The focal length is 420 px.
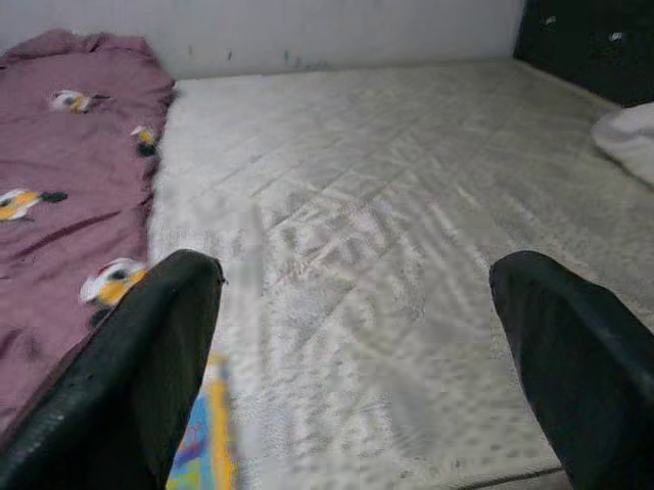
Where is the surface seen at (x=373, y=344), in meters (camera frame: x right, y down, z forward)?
(0.054, 0.126, 0.507)

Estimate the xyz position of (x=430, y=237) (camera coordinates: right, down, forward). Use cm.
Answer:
(16.5, -0.6, 67.7)

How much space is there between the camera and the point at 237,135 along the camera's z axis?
986mm

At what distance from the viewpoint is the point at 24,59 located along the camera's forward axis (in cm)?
113.5

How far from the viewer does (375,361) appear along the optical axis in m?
0.487

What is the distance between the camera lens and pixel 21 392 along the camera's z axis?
0.397m

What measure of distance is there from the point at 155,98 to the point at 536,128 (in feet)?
3.194

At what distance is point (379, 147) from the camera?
3.085 ft

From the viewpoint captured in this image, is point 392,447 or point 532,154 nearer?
point 392,447

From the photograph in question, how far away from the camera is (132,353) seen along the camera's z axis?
0.202 feet

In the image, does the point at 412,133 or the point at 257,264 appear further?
the point at 412,133

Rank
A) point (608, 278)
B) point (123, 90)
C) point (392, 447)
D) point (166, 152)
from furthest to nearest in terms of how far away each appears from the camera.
point (123, 90), point (166, 152), point (608, 278), point (392, 447)

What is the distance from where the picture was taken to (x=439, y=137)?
98.6 centimetres

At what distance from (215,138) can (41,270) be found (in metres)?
0.505

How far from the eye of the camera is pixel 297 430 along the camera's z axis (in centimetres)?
42.4

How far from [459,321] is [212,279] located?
0.492m

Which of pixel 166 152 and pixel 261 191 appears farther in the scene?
pixel 166 152

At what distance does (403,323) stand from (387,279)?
0.269ft

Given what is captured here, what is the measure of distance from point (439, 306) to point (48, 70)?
1.170 m

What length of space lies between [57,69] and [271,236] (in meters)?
0.881

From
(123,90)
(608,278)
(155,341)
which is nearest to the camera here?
(155,341)

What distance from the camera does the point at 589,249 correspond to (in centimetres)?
65.6

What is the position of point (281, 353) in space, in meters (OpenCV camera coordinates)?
(-0.056, 0.134, 0.497)
